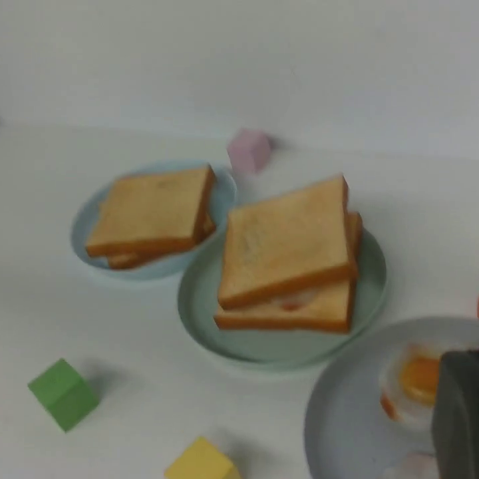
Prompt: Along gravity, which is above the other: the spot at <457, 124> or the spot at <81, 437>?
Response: The spot at <457, 124>.

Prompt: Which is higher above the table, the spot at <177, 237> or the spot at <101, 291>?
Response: The spot at <177, 237>.

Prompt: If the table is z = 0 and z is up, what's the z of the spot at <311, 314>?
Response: 20 mm.

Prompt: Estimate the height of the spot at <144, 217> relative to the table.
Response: 35 mm.

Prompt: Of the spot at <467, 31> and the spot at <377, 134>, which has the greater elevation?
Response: The spot at <467, 31>.

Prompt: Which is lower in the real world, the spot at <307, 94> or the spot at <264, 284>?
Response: The spot at <264, 284>.

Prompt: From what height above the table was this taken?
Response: 386 mm.

